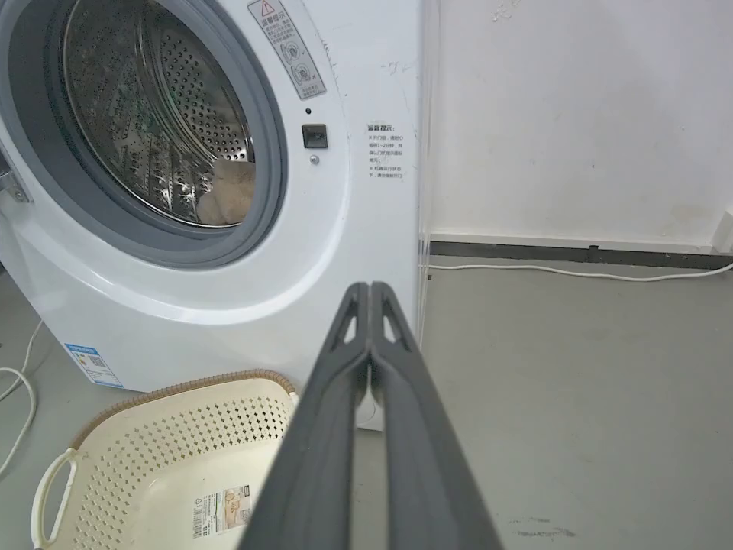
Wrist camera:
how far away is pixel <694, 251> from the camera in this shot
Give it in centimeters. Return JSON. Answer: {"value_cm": 84.3}
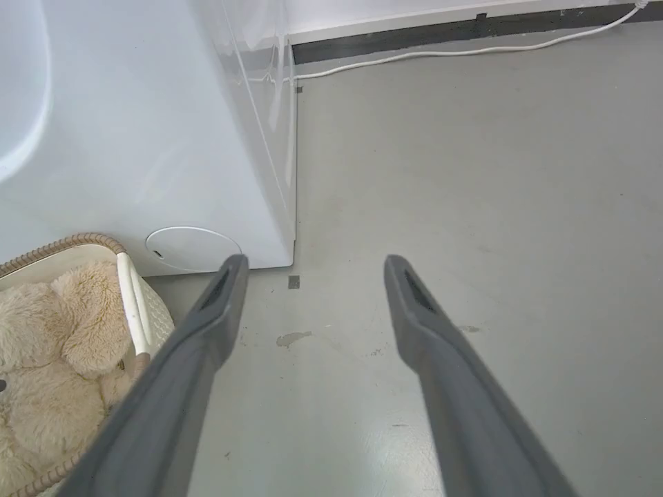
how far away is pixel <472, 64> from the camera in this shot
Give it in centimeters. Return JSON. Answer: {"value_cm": 68.8}
